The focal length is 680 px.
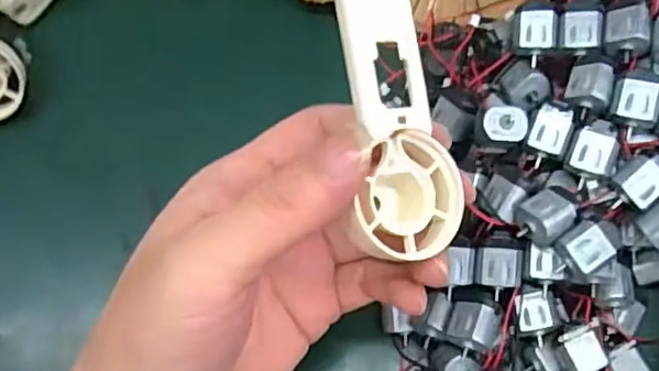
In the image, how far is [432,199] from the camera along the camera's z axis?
0.220 m

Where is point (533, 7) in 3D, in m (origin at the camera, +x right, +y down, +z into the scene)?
(0.092, -0.079, 0.304)

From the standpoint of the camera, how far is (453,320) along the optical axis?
0.927 feet

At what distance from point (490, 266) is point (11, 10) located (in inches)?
10.98

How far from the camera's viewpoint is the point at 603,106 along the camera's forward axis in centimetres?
28.2

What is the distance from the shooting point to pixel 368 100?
0.676ft

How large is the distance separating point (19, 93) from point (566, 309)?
0.947ft

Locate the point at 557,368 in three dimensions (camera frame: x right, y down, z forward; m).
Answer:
(0.102, 0.081, 0.290)

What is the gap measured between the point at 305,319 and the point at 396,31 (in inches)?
4.28

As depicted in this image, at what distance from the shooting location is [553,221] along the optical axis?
10.30 inches

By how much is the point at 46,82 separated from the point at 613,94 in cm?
29.2

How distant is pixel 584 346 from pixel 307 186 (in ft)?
0.520

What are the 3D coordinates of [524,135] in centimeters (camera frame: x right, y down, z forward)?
(8.3, -2.1, 28.2)

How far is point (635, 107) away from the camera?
0.273 m

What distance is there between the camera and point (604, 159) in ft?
0.891

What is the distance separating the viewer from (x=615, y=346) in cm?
29.3

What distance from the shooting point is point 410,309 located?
0.223m
